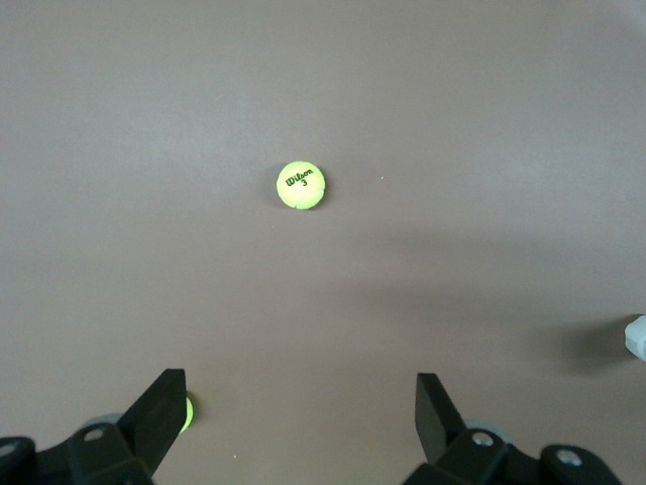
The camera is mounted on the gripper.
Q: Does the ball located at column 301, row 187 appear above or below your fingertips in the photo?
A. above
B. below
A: A
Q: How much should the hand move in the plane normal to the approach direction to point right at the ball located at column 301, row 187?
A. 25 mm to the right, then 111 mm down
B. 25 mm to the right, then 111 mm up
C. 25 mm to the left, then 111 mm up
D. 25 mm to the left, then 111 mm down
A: C
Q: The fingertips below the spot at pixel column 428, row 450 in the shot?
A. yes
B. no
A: B
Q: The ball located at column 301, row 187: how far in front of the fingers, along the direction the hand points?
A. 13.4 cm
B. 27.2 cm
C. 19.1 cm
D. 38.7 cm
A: D
